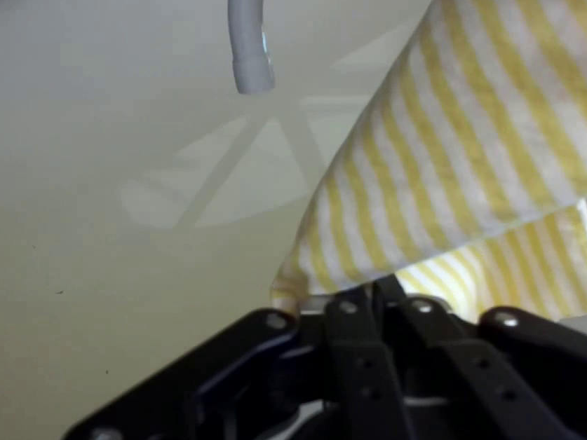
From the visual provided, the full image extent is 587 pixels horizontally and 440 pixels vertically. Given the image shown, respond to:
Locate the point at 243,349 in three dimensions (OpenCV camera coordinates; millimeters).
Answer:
(-11, 27, 108)

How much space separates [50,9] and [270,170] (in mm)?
726

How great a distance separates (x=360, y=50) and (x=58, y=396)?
1531mm

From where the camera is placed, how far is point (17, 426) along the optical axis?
5.898 feet

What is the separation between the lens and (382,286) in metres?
0.14

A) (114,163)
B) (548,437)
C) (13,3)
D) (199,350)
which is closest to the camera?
(548,437)

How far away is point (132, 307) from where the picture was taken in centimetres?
168.1

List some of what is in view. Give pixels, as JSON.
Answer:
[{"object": "yellow-and-white striped cloth towel", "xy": [487, 111]}]

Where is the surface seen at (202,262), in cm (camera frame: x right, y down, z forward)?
(-29.6, 13.8, 165.0)

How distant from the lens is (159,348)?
5.761ft

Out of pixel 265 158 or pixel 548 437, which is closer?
pixel 548 437

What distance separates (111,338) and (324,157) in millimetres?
938

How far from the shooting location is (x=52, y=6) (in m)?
1.28

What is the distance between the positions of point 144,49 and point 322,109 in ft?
1.72

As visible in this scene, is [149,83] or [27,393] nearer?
[149,83]

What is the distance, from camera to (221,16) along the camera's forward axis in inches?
53.19

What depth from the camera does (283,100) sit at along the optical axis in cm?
147.1

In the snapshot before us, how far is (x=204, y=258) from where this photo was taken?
164.6cm
